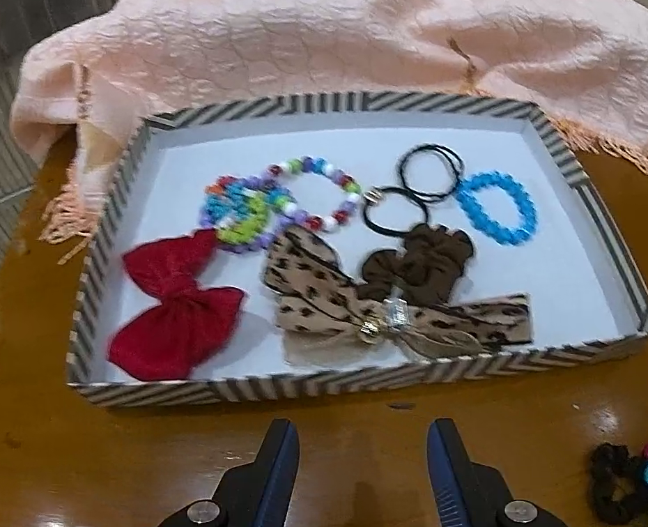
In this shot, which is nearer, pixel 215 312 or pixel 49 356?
pixel 215 312

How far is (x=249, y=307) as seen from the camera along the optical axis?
0.813 ft

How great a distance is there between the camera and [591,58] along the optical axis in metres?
0.312

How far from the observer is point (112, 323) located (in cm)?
24.0

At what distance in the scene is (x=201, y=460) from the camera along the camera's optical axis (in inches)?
7.75

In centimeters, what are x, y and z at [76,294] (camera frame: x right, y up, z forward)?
(-17.7, -1.6, 26.9)

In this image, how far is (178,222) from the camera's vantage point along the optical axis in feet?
0.959

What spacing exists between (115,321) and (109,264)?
0.037 m

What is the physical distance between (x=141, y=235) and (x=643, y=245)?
1.265 ft

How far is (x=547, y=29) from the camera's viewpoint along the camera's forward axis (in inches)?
12.61

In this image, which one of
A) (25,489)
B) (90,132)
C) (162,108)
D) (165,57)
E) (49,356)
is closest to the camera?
(25,489)

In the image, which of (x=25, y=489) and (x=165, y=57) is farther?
(x=165, y=57)

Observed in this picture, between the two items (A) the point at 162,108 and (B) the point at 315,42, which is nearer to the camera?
(B) the point at 315,42

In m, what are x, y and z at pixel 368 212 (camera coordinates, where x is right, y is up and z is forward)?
(0.030, 0.035, 0.289)

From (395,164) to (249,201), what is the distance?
4.48 inches

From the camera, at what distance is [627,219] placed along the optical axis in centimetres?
29.3

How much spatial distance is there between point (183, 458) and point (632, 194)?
16.05 inches

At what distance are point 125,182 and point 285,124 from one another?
0.134 metres

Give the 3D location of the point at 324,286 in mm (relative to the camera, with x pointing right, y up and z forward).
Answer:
(0, -11, 215)

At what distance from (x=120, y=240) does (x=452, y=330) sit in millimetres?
218

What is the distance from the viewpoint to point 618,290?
0.232 meters

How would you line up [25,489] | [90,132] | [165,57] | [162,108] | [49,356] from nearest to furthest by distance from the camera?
[25,489]
[49,356]
[90,132]
[165,57]
[162,108]

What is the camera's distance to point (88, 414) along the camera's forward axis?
0.701ft
